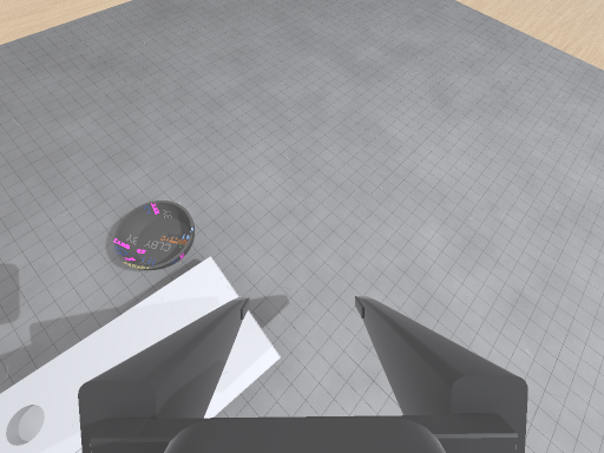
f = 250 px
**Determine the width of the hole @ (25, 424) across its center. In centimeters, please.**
Around 2cm

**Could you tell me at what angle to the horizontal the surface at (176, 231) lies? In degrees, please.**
Around 0°

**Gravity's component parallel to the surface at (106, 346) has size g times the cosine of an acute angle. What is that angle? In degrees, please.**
Around 90°

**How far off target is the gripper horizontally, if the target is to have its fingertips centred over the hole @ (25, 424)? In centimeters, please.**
Around 18cm

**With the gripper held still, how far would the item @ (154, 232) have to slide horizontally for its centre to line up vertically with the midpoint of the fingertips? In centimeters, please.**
Around 14cm

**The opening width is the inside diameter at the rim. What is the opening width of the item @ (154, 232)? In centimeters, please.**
Around 6cm

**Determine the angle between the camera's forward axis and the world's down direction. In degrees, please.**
Around 26°

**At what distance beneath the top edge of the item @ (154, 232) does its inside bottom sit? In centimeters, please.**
Around 2cm

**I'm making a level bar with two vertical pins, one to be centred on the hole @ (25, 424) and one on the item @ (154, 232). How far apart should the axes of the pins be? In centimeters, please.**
Around 14cm

